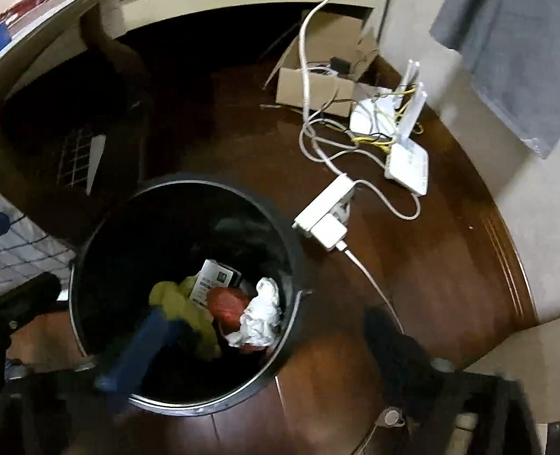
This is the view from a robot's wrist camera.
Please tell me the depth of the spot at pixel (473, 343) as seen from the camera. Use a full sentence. The distance from the camera to the spot at pixel (473, 343) is 0.410 metres.
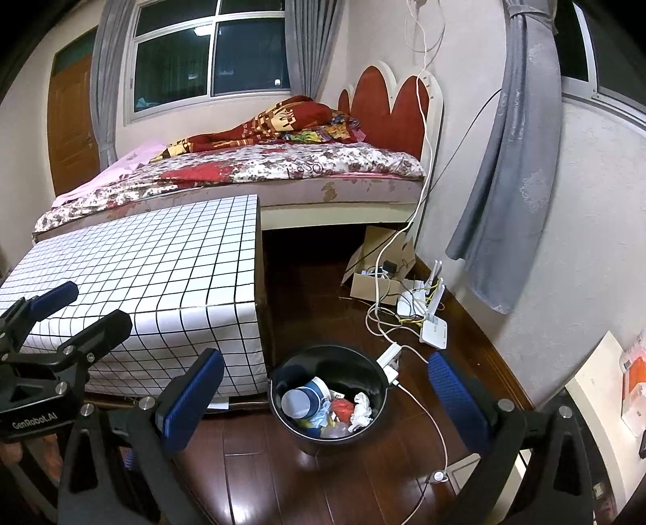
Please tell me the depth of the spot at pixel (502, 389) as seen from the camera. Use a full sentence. The distance from the camera to the spot at pixel (502, 389) is 0.644 metres.
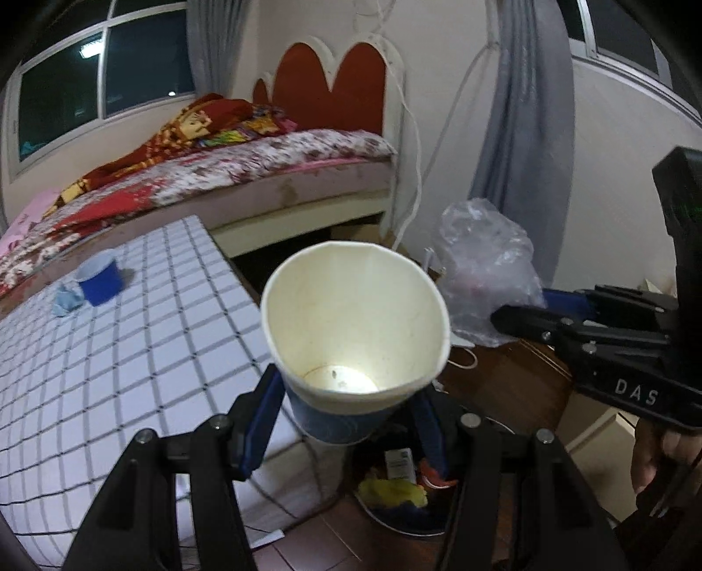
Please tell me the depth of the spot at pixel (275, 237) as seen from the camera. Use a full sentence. The distance from the camera to the spot at pixel (275, 237) is 0.754 metres.
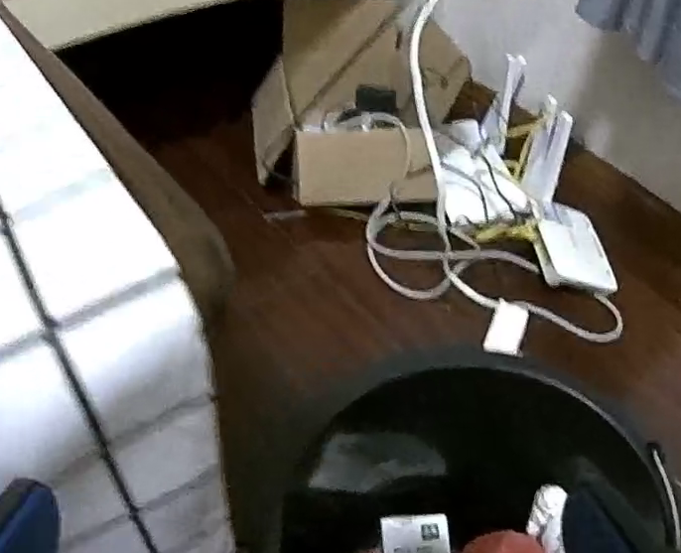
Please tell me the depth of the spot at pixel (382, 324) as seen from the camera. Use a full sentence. The distance from the camera to the spot at pixel (382, 324) is 0.699 metres.
